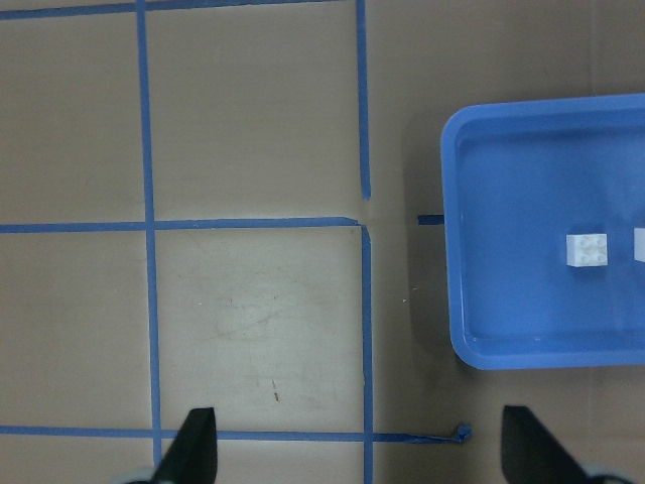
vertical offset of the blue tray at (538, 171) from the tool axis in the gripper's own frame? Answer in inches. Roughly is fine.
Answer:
4 up
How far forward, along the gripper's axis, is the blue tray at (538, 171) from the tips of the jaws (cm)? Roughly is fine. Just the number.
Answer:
35
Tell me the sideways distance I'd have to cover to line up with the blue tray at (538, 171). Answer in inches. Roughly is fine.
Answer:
8 to the right
